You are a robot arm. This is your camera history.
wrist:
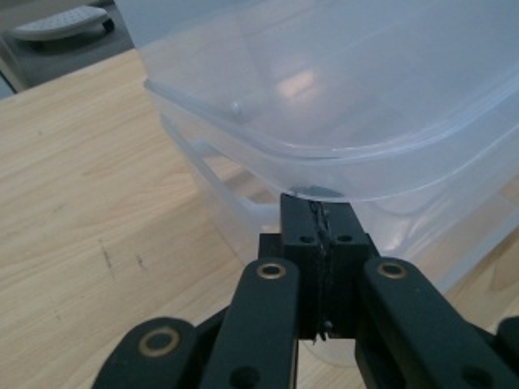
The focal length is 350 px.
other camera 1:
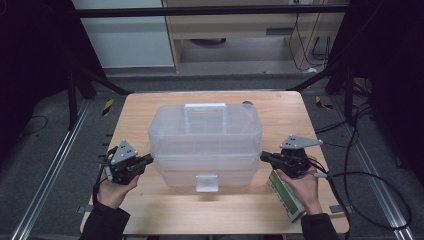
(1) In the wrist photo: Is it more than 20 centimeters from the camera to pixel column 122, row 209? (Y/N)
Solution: Y
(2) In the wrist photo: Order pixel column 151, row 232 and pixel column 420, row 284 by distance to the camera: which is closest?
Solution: Pixel column 420, row 284
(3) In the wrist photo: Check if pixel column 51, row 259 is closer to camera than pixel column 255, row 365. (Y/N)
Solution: N
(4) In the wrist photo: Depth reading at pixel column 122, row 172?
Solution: 32.9 centimeters
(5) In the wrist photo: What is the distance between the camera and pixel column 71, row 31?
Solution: 166.1 centimeters
